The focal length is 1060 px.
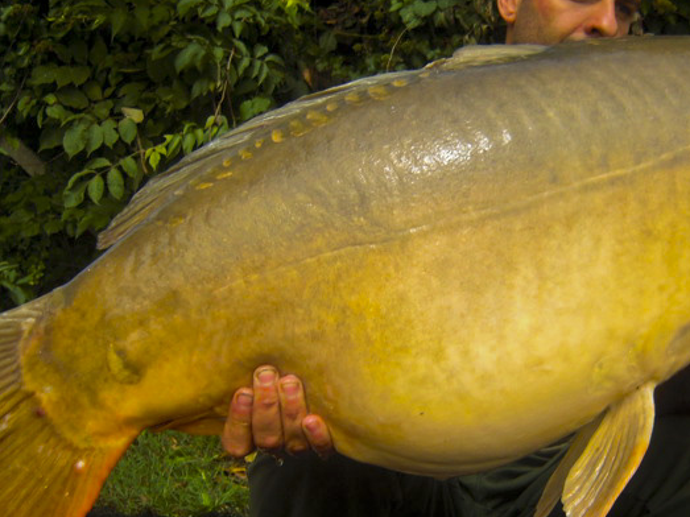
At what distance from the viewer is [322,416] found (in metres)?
1.24

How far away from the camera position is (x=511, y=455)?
47.8 inches

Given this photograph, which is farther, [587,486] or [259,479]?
[259,479]

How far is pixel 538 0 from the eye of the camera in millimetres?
2133

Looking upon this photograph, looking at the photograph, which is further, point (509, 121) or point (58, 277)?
point (58, 277)

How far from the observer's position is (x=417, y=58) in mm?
3118

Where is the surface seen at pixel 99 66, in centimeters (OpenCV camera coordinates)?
(-71, -55, 319)

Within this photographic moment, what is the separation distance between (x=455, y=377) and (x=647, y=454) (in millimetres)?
680

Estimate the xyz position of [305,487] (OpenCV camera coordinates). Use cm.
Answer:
(-6, 35, 160)

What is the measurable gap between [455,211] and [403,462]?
0.31 m

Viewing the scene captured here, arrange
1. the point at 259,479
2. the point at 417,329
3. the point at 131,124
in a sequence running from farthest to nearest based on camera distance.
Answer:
the point at 131,124 > the point at 259,479 > the point at 417,329

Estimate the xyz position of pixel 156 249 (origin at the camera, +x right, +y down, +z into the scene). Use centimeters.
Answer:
(-20, -1, 118)

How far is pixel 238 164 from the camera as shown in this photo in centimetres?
122

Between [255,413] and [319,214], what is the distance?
0.84 ft

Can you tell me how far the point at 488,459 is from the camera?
1.21 m

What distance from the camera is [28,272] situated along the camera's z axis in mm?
3426

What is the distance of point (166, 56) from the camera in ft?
10.1

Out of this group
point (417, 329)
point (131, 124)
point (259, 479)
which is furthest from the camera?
point (131, 124)

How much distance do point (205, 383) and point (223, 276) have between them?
13 cm

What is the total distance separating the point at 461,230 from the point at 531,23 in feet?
3.57

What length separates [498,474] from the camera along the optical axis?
68.1 inches

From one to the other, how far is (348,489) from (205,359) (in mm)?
500
